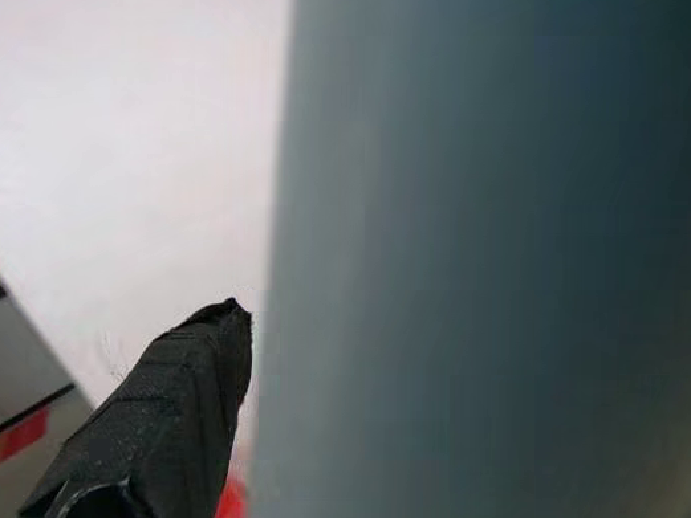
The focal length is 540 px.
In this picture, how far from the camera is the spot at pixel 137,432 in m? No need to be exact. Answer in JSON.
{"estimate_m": 0.07}
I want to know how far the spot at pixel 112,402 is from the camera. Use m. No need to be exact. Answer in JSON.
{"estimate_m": 0.07}
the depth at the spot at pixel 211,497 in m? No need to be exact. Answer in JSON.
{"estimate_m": 0.08}
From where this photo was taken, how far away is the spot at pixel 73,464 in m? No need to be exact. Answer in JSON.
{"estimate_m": 0.06}
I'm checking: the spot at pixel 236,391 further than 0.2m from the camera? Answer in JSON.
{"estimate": false}
